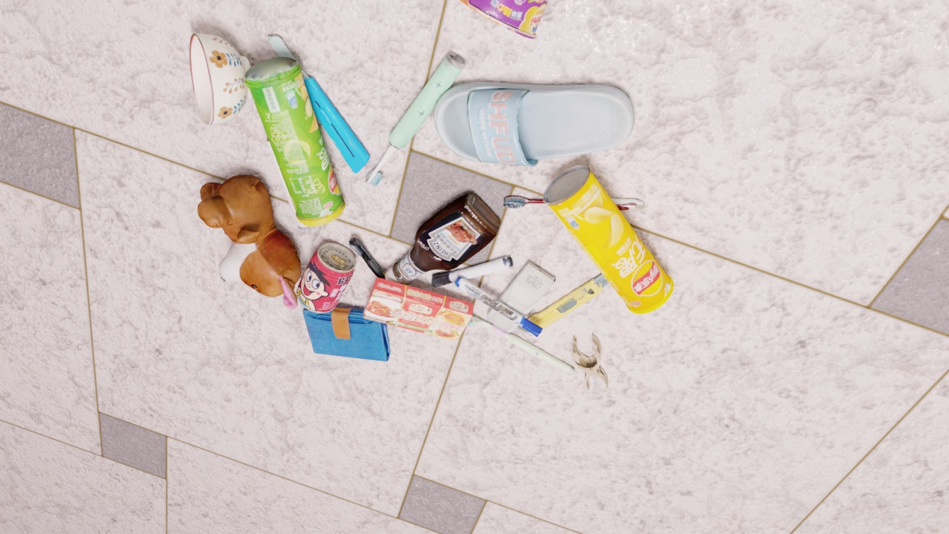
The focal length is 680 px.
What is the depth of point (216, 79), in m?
0.844
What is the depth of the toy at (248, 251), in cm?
99.5
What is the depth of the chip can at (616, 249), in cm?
88.4
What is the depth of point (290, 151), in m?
0.865
